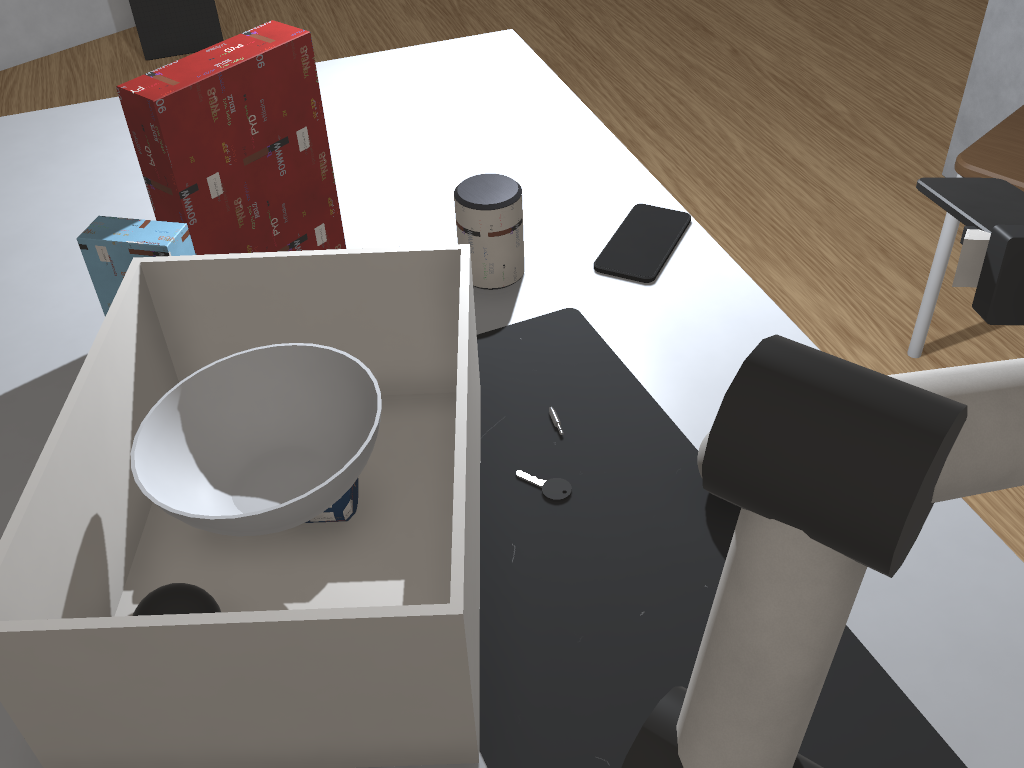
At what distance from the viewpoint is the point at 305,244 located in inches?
44.51

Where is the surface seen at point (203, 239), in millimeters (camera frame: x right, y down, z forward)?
(-308, -144, 1013)

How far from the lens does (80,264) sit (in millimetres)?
1212

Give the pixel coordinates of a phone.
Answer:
(976,200)

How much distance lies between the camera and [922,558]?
833 millimetres

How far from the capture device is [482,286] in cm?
113.7

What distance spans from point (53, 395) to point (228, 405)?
0.28 meters

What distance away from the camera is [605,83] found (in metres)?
3.26

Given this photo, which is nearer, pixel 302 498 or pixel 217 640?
pixel 217 640

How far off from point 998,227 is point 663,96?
8.743 feet

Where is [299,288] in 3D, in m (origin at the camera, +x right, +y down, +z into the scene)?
(-0.192, -0.086, 0.920)

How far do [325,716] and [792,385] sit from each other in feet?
1.37

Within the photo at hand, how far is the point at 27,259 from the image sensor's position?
4.016ft

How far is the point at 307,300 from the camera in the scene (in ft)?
3.05

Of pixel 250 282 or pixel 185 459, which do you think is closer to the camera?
pixel 185 459

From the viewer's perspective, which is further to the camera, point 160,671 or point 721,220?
point 721,220

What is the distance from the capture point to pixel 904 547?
399 mm

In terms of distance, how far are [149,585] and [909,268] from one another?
206.4cm

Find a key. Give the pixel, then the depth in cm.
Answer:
(549, 486), 90.4 cm
